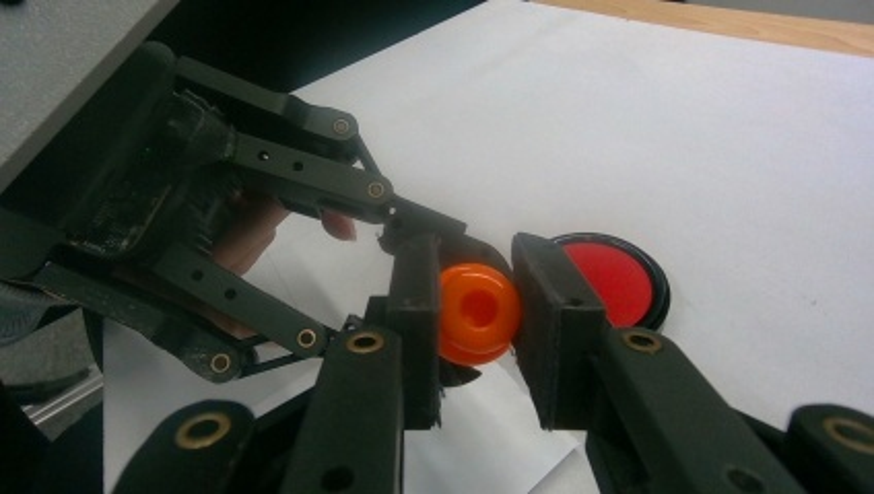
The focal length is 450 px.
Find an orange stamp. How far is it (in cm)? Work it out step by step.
Position in the image: (475, 311)
Opposite edges: (480, 262), (480, 363)
Span in the image = 363 - 262 = 101 px
Actual span ~ 2.1 cm
Depth = focal length * actual span / span in the image = 450 * 2.1 / 101 = 9.4 cm
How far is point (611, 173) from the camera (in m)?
0.271
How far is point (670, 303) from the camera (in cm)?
19.8
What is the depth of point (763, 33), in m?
0.378
